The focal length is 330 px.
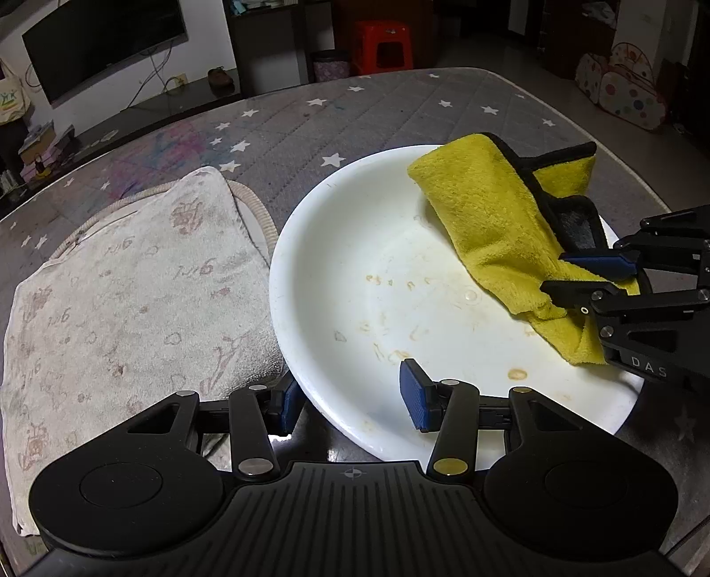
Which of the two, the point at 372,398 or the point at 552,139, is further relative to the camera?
the point at 552,139

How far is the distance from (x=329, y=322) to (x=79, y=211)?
1.222 feet

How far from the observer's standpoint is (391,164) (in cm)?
23.0

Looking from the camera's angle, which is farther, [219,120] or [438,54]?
[438,54]

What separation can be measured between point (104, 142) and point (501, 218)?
2.00 metres

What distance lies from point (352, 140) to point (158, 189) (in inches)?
8.43

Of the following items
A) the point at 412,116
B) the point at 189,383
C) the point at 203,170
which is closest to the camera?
the point at 189,383

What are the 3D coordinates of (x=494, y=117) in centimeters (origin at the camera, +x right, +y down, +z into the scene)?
(17.9, -22.1, 35.1)

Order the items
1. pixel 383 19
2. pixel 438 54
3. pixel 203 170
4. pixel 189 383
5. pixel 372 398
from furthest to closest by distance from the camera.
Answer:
pixel 438 54 → pixel 383 19 → pixel 203 170 → pixel 189 383 → pixel 372 398

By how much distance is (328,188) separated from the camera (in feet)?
0.68

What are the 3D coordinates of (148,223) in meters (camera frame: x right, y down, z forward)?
(-0.196, -0.065, 0.269)

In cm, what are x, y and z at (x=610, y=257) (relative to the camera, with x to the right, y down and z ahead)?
(15.3, -2.0, 15.3)

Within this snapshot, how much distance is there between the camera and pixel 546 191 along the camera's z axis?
7.30 inches

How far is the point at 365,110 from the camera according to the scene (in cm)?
36.2

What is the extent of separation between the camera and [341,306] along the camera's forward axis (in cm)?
19.3

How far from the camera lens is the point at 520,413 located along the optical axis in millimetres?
78

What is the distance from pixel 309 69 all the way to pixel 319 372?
200.0 centimetres

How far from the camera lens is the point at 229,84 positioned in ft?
4.77

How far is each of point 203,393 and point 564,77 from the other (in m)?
4.02

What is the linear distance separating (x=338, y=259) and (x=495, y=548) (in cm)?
18.2

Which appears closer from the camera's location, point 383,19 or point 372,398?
point 372,398

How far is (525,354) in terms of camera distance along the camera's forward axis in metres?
0.17

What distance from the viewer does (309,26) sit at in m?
1.57
